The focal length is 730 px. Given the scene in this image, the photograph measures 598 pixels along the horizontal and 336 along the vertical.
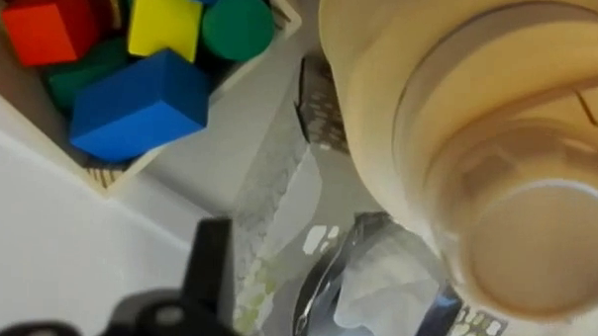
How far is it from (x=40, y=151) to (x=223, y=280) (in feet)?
0.911

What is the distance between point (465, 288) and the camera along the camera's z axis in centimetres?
15.7

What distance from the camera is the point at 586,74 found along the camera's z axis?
16.0cm

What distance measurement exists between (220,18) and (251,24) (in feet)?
0.046

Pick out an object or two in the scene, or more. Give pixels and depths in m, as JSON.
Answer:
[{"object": "lid", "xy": [548, 248], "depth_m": 0.152}]

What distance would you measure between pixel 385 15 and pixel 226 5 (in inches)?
4.67

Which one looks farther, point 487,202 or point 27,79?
point 27,79

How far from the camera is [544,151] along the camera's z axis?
0.482ft

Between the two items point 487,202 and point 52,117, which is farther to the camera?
point 52,117

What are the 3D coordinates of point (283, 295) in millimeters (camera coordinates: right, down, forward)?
(-6, 53, 301)

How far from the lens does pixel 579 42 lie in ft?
0.524

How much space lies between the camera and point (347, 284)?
28.6 centimetres

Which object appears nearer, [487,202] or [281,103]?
[487,202]

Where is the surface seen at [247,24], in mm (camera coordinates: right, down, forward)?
(-23, -63, 314)

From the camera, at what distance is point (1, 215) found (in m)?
0.375

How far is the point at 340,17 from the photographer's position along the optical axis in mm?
284

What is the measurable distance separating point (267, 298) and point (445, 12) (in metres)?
0.159

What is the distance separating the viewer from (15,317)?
14.69 inches
